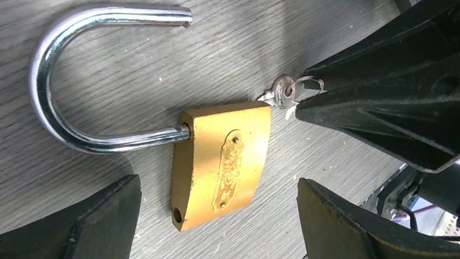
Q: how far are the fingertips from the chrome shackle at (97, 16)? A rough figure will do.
My estimate: 8 centimeters.

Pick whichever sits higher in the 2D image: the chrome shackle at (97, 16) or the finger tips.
The chrome shackle at (97, 16) is higher in the 2D image.

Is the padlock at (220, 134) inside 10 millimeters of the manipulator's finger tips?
no

